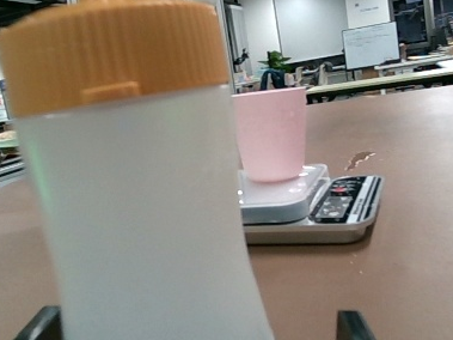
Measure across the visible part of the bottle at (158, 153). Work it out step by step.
True span: about 4.5 cm
Edge pixels: (34, 179), (235, 138)
Apparent span = sqrt((235 - 34)^2 + (179 - 138)^2) = 205 px
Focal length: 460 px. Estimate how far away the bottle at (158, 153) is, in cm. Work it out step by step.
Depth = focal length * true span / apparent span = 460 * 4.5 / 205 = 10.1 cm
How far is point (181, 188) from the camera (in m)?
0.096
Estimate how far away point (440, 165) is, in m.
0.547
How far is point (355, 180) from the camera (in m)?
0.463
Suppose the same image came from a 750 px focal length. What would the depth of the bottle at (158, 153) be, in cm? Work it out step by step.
Depth = focal length * true span / apparent span = 750 * 4.5 / 205 = 16.5 cm
